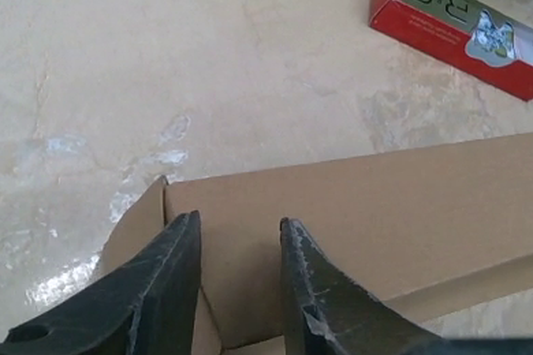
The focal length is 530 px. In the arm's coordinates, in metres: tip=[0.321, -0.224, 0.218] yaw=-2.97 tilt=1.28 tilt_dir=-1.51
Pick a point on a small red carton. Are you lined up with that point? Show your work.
Small red carton: pixel (416, 10)
Going straight down, the gripper lands at: (216, 247)
Gap right in the image: about 0.203 m
Gap up in the image: about 0.248 m
Image right, in the arm's axes = (cos(yaw), sin(yaw)) = (cos(-2.97), sin(-2.97)) = (-0.985, -0.171)
Image up, in the arm's axes = (-sin(yaw), cos(yaw)) = (0.171, -0.985)
Move = gap right * image right + gap up * image up = 0.203 * (-0.985, -0.171) + 0.248 * (0.171, -0.985) = (-0.158, -0.279) m
Target = tip + move = (0.321, -0.224) + (-0.158, -0.279) = (0.163, -0.503) m
Length of the move = sqrt((-0.158)^2 + (-0.279)^2) = 0.321 m
Lined up (within 0.02 m)? 0.321 >= 0.02, so no
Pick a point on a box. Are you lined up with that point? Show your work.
Box: pixel (443, 228)
Going straight down, the gripper lands at: (216, 247)
Gap right in the image: about 0.082 m
Gap up in the image: about 0.011 m
Image right, in the arm's axes = (cos(yaw), sin(yaw)) = (cos(-2.97), sin(-2.97)) = (-0.985, -0.171)
Image up, in the arm's axes = (-sin(yaw), cos(yaw)) = (0.171, -0.985)
Move = gap right * image right + gap up * image up = 0.082 * (-0.985, -0.171) + 0.011 * (0.171, -0.985) = (-0.079, -0.025) m
Target = tip + move = (0.321, -0.224) + (-0.079, -0.025) = (0.242, -0.249) m
Length of the move = sqrt((-0.079)^2 + (-0.025)^2) = 0.083 m
Lined up (within 0.02 m)? 0.083 >= 0.02, so no
